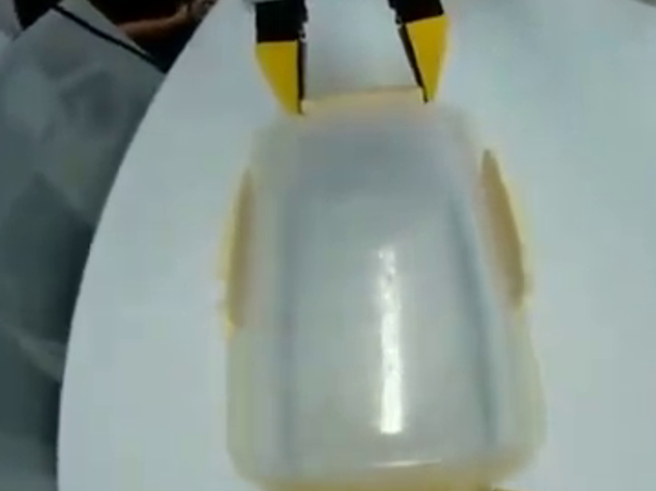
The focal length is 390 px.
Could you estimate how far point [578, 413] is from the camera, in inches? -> roughly 6.3 inches
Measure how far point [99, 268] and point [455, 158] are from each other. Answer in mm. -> roughly 265 millimeters
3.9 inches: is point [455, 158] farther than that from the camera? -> yes
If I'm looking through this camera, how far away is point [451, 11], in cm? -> roughly 38.4 centimeters
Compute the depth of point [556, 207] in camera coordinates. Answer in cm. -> roughly 22.6 centimeters
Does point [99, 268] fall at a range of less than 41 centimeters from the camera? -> yes
